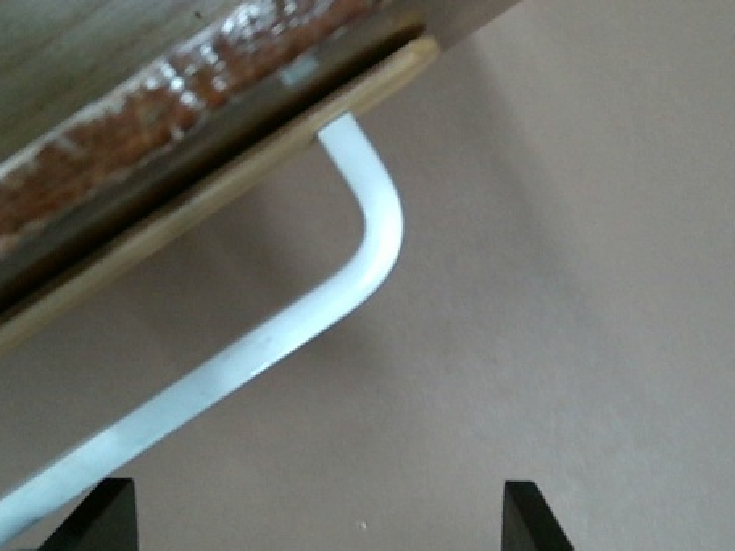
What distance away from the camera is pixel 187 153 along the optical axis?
104mm

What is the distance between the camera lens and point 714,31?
0.901ft

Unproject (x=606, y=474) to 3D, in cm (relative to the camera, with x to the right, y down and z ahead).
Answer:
(10.7, 8.9, 27.9)

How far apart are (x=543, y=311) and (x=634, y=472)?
8.4cm

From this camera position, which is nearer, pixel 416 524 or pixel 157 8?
pixel 157 8

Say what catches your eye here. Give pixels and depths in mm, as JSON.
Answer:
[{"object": "handle", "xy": [323, 303], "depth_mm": 127}]

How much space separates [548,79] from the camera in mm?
271

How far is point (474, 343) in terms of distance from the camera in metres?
0.27

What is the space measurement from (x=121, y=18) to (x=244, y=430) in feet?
0.56

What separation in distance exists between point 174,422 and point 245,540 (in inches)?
6.52

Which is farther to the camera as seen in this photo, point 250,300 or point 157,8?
point 250,300

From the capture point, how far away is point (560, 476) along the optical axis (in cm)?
27.7

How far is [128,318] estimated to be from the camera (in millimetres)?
262

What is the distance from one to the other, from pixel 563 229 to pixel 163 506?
0.690 ft

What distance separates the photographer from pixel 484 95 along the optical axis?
0.883ft

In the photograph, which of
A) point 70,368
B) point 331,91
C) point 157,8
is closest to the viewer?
point 331,91

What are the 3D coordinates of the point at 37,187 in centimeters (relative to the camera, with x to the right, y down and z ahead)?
(-4.9, -1.3, 9.2)

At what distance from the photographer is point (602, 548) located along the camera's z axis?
28.0 cm
